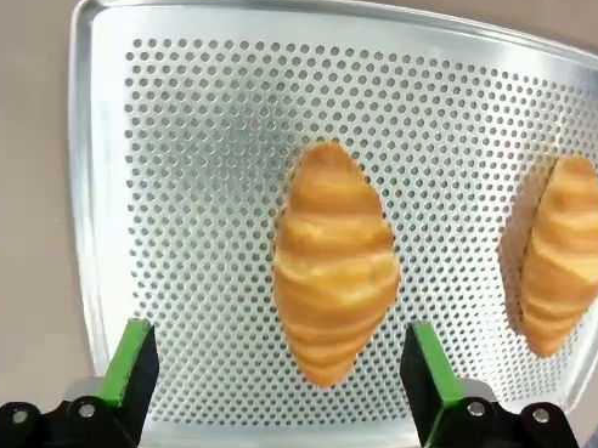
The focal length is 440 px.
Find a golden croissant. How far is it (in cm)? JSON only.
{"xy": [336, 267], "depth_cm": 21.3}
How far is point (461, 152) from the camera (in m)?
0.245
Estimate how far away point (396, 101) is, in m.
0.234
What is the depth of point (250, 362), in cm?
27.8
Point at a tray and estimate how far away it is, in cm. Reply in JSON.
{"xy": [201, 89], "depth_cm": 22.5}
